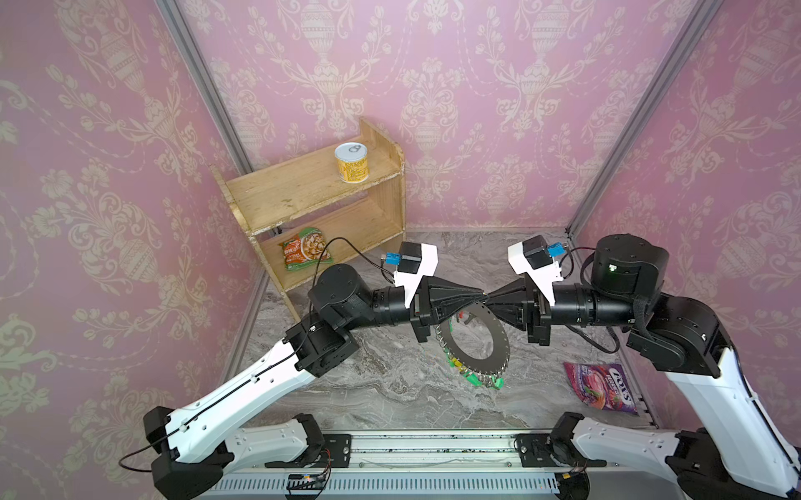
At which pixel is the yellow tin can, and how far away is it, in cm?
(352, 159), 70.4 cm
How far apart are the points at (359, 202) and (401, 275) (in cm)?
69.1
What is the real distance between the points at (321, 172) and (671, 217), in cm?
91.5
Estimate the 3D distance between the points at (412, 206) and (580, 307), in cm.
84.4
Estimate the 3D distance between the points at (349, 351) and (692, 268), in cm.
84.7
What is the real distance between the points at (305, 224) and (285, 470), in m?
0.647
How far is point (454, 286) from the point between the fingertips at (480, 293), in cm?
4.0
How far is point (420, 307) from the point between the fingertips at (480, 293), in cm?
9.6
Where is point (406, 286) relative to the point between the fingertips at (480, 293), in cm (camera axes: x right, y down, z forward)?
-10.7, -1.1, 0.2
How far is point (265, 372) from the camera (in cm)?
41.9
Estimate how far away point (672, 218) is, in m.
0.812
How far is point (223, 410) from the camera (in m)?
0.398
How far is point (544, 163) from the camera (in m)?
1.047
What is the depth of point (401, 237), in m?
0.965
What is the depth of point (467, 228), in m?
1.273
